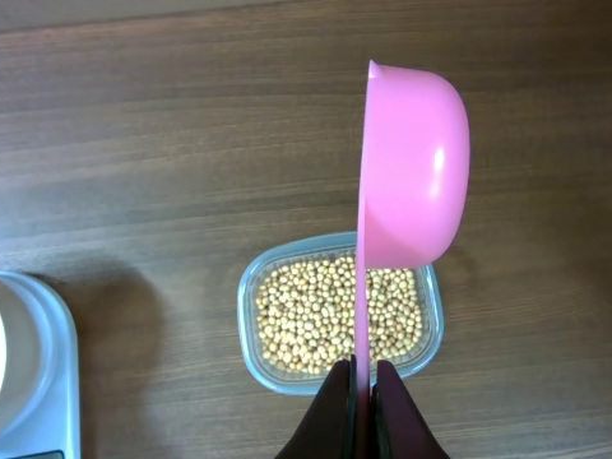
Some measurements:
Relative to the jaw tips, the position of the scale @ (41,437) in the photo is lower.
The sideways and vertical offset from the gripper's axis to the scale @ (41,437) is 27.2 cm left and 23.1 cm down.
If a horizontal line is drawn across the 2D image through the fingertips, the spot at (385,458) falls below it.
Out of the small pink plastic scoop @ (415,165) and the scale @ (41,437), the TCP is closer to the small pink plastic scoop.
